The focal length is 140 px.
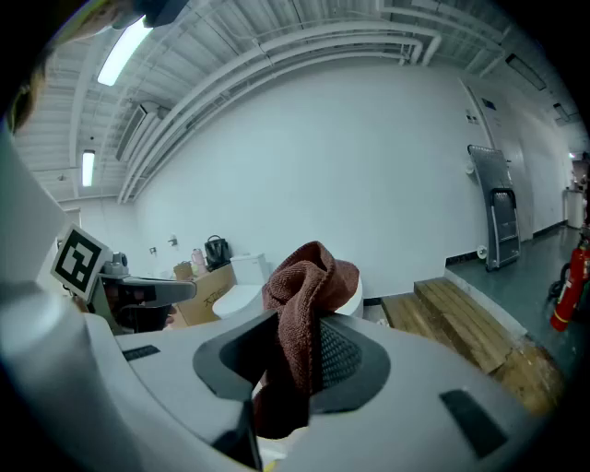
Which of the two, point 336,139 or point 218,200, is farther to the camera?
point 218,200

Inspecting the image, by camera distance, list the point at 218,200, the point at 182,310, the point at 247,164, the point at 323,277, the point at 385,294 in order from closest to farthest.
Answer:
the point at 323,277
the point at 182,310
the point at 385,294
the point at 247,164
the point at 218,200

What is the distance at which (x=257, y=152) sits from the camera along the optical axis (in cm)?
126.7

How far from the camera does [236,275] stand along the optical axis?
1.346 m

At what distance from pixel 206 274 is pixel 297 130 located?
5.393ft

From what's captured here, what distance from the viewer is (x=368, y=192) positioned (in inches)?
41.92

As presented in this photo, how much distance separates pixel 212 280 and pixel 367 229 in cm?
151.3

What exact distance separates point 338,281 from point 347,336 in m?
0.044

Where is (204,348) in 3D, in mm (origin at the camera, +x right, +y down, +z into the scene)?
(-41, 49, 47)

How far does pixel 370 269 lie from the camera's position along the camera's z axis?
1172 millimetres

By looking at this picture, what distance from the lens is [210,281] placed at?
1184 mm

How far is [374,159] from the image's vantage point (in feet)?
3.266

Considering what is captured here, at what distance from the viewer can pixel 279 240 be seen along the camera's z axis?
4.489 ft

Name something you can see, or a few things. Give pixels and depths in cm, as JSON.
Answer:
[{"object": "reddish-brown cloth", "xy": [305, 310], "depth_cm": 8.5}]

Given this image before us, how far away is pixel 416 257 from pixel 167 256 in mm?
3727

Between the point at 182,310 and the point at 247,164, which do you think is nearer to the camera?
the point at 182,310

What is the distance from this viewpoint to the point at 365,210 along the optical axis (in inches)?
43.25

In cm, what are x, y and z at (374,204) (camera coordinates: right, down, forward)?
(67.4, -30.0, 106.6)
